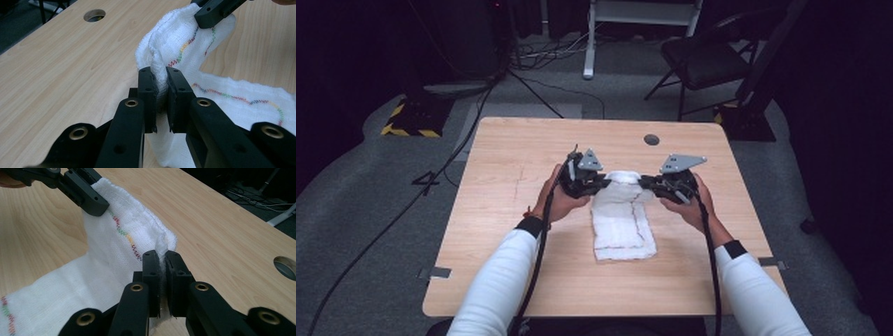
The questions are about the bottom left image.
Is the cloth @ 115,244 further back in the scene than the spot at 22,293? No.
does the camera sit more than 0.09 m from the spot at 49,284 Yes.
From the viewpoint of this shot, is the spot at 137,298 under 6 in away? Yes.
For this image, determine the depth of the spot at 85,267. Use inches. 8.4 in.
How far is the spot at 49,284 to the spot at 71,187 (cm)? 13.7 cm.
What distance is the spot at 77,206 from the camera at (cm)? 29.8 cm.
